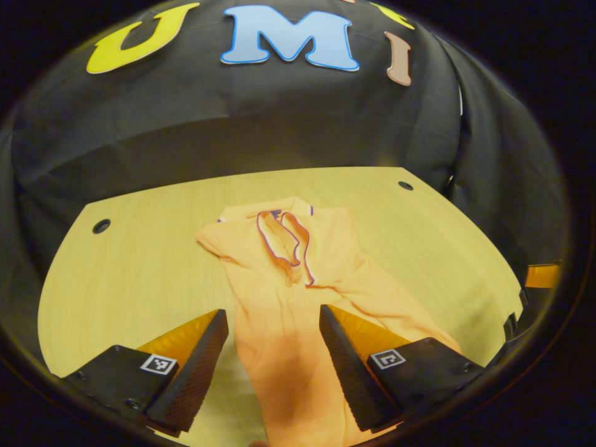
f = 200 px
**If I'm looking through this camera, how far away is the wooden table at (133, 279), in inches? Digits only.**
9.1

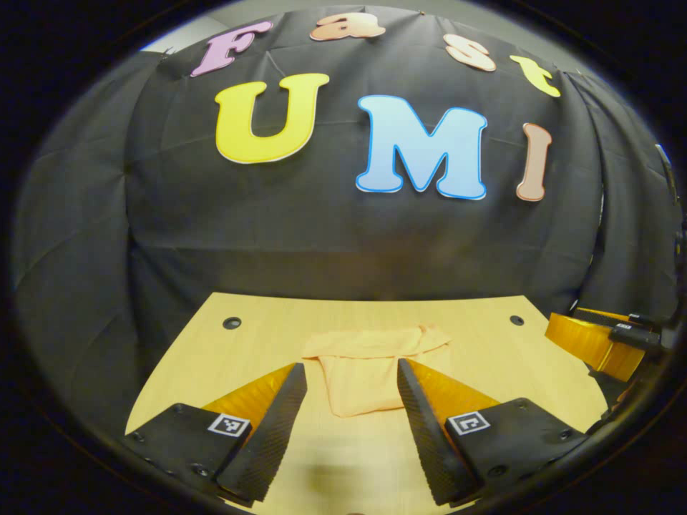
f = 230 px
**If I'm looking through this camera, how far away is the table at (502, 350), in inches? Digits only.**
19.3

